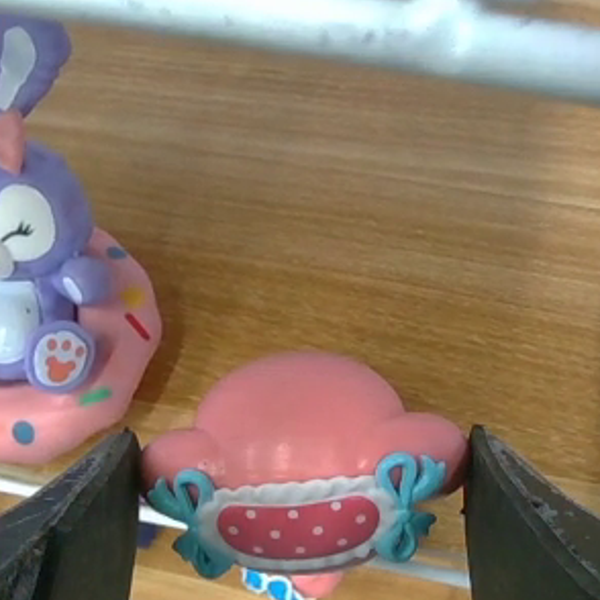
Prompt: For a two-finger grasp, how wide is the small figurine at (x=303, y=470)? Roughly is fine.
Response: Maybe 4 centimeters.

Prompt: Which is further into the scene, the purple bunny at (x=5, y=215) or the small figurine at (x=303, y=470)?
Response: The purple bunny is the more distant one.

